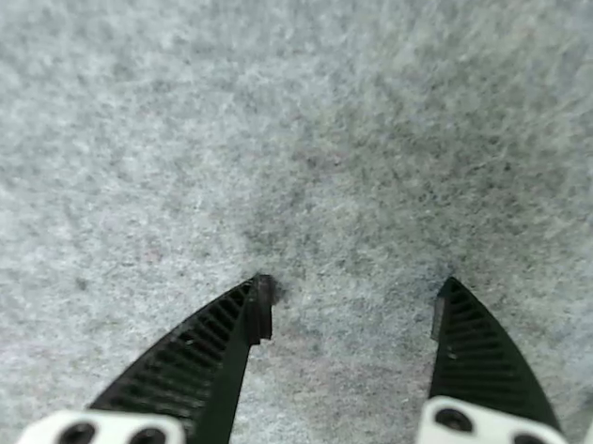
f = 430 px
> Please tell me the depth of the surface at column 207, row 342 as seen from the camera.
3.7 inches
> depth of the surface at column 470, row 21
3.4 inches
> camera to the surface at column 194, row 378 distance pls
3.3 inches
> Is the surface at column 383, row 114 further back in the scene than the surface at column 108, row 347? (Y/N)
N
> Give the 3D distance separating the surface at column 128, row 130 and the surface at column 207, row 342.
2.0 inches
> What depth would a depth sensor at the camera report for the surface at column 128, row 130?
3.9 inches
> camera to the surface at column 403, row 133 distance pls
3.9 inches
